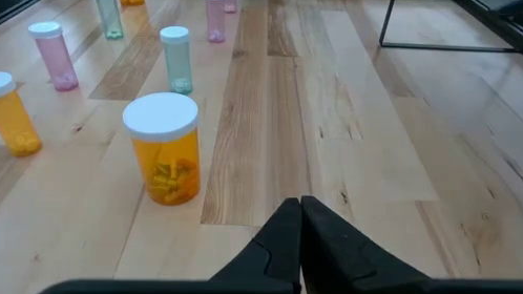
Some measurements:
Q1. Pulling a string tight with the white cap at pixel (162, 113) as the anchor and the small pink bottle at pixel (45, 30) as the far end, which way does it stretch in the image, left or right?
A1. left

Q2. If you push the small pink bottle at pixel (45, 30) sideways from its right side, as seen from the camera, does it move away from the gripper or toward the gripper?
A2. away from the gripper

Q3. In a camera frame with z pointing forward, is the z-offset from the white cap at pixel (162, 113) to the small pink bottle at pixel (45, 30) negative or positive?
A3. positive

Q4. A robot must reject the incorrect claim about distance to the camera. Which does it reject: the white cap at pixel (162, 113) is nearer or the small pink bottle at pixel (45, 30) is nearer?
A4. the small pink bottle is nearer

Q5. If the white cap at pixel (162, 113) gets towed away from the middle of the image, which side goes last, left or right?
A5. right

